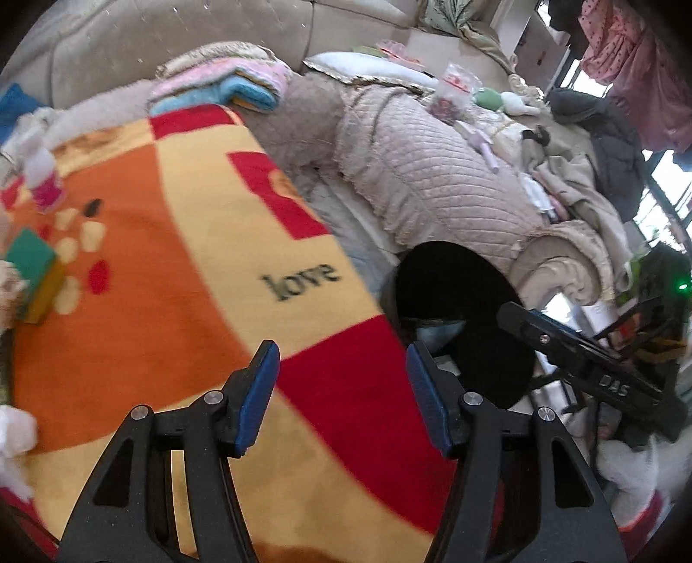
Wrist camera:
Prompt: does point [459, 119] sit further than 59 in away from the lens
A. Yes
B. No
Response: B

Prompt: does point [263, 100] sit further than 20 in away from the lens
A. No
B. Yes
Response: B

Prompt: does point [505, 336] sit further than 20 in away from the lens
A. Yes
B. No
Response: B

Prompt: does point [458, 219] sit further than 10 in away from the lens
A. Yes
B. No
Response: A

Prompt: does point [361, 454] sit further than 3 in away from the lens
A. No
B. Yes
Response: B

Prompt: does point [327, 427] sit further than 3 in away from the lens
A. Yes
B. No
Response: A

